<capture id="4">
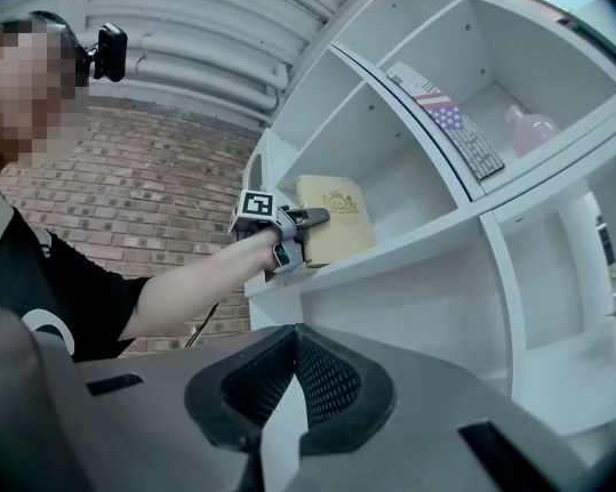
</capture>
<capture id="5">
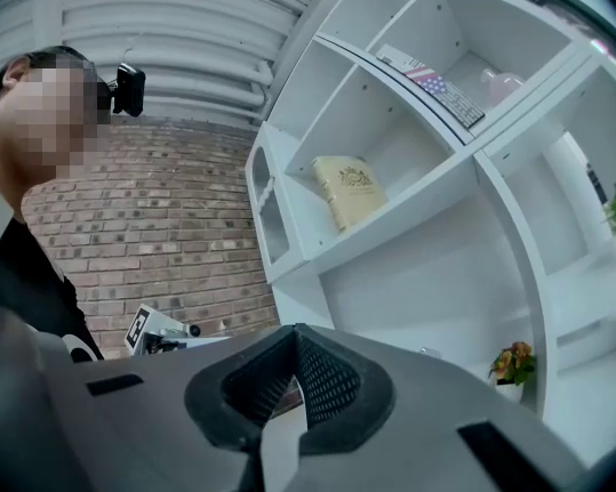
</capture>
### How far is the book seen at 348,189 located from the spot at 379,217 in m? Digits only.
0.139

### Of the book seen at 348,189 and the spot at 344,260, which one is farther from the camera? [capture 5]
spot at 344,260

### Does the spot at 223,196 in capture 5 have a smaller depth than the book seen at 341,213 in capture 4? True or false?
False.

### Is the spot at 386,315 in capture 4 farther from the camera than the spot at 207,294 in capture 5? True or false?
False.

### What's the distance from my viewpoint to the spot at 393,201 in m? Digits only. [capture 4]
0.465

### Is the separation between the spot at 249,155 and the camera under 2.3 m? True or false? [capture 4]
True.

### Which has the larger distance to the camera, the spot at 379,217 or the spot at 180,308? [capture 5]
spot at 180,308

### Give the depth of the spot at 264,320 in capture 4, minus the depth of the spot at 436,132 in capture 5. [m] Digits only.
0.444

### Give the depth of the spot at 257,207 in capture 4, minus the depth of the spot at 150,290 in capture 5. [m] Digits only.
-0.228

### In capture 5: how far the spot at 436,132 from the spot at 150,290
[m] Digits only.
0.939

